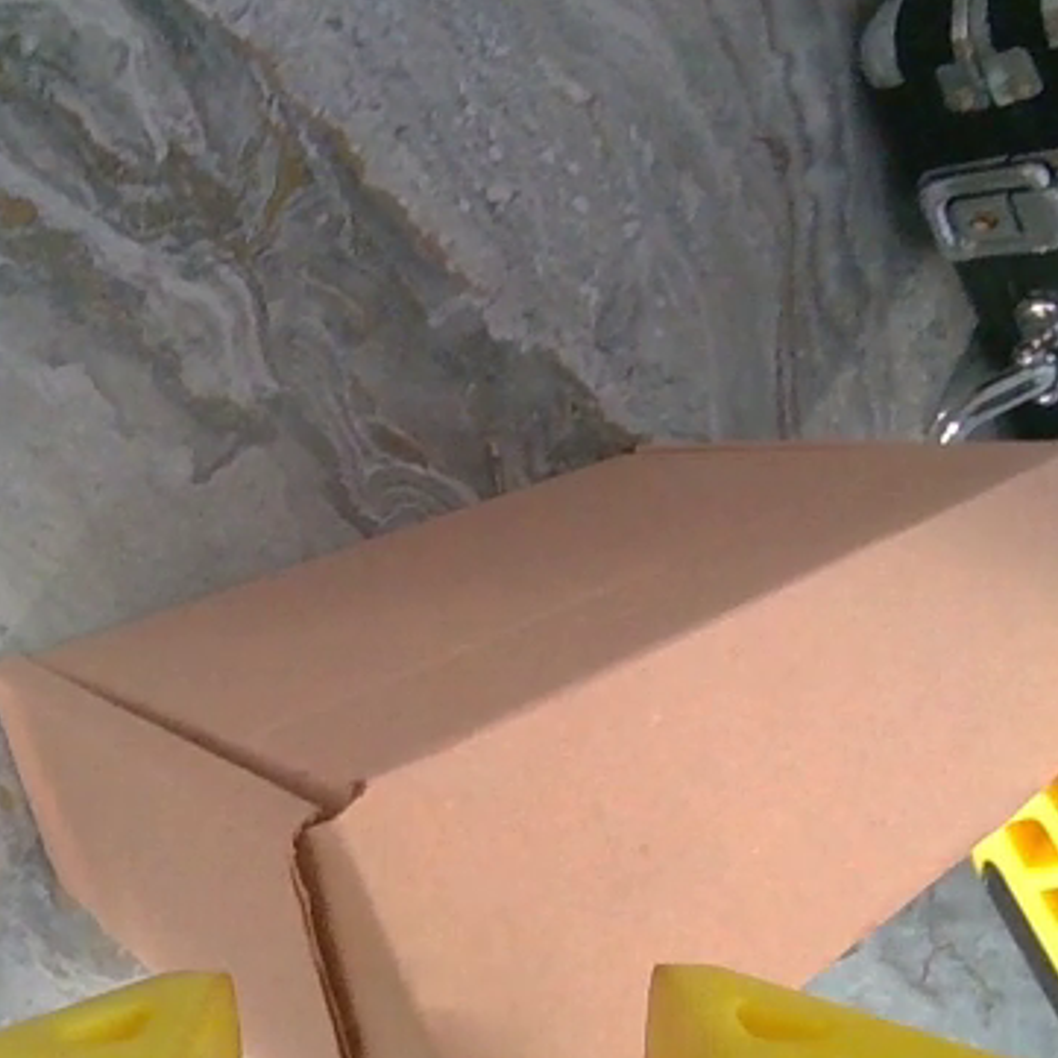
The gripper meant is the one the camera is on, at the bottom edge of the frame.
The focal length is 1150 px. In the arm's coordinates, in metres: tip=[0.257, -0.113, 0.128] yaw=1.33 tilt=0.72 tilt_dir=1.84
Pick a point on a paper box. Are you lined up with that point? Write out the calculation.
Paper box: at (643, 687)
Spot straight below the gripper: (319, 955)
Offset right in the image: about 0.038 m
Offset up in the image: about 0.022 m
Image right, in the arm's axes = (cos(yaw), sin(yaw)) = (cos(1.33), sin(1.33)) = (0.238, 0.971)
Image up, in the arm's axes = (-sin(yaw), cos(yaw)) = (-0.971, 0.238)
Move = offset right * image right + offset up * image up = 0.038 * (0.238, 0.971) + 0.022 * (-0.971, 0.238) = (-0.012, 0.042) m
New position = tip + move = (0.257, -0.113) + (-0.012, 0.042) = (0.245, -0.071) m
Distance to move = sqrt((-0.012)^2 + 0.042^2) = 0.044 m
Lined up (within 0.02 m)? 0.044 >= 0.02, so no
